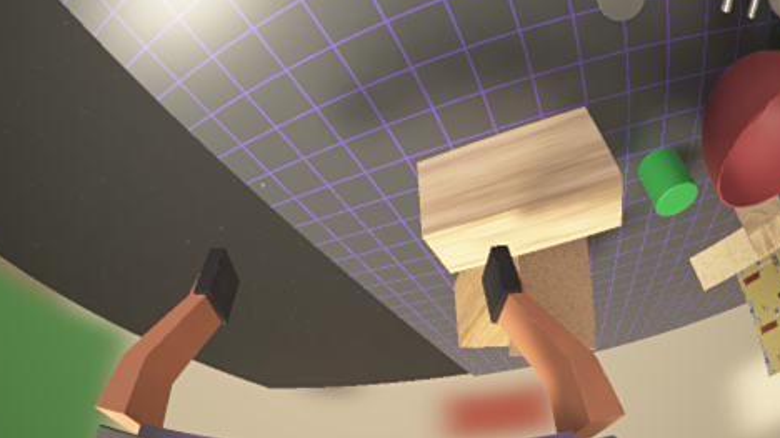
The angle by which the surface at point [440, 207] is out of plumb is 0°.
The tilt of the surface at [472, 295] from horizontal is 90°.
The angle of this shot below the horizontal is 37°.
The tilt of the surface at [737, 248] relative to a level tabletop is 19°.
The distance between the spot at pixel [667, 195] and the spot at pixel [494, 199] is 112 millimeters.
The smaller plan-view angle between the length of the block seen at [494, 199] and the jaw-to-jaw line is 28°.
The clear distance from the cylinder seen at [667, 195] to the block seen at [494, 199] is 39 millimeters.
